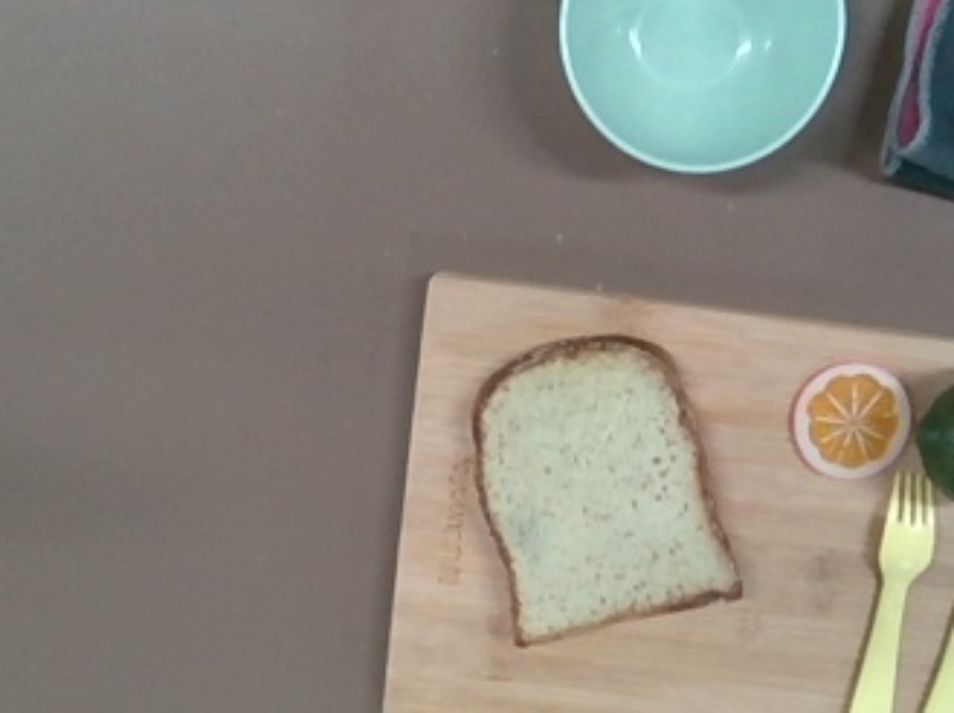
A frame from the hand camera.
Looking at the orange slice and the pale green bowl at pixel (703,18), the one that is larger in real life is the pale green bowl.
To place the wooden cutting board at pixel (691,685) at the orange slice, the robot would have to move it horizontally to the right in the image.
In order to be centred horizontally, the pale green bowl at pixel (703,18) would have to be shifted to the left.
